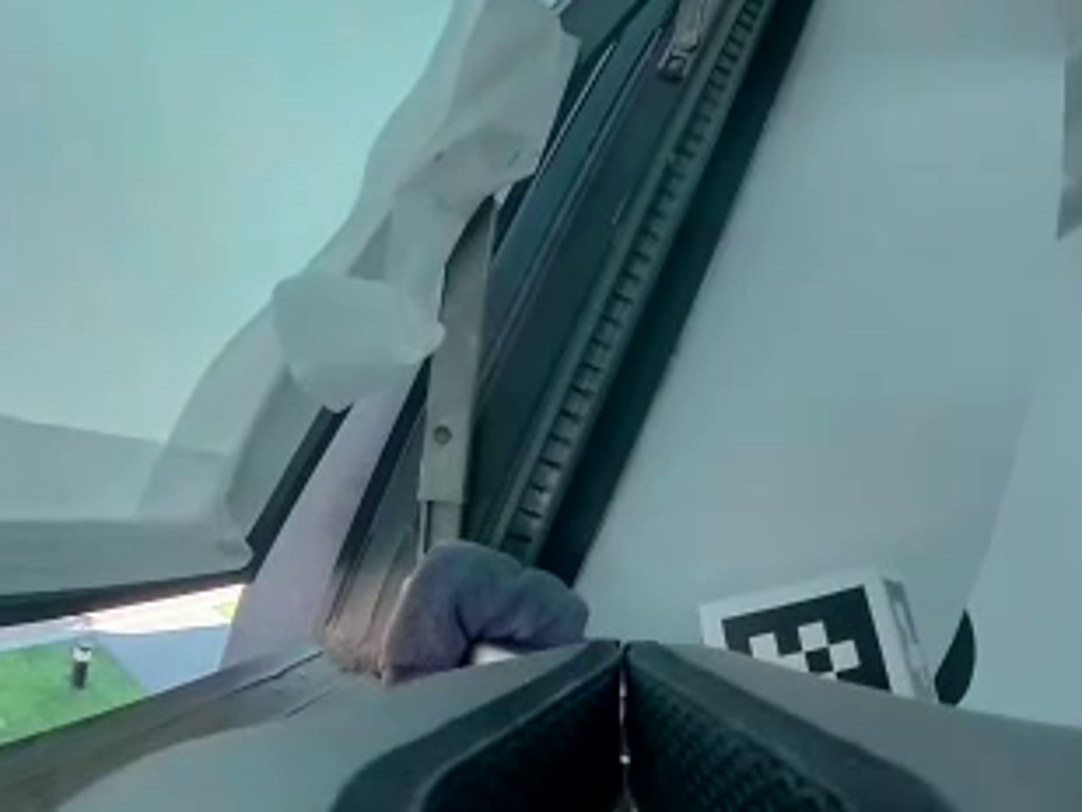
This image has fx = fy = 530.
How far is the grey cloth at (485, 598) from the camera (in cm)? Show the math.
Actual size ≈ 8.2 cm
Edges: (390, 620), (558, 583)
Size in the image = sqrt((558 - 390)^2 + (620 - 583)^2) = 172 px
Depth = focal length * actual size / size in the image = 530 * 8.2 / 172 = 25.3 cm
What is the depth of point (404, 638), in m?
0.22
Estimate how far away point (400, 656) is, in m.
0.22
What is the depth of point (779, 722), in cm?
7.1
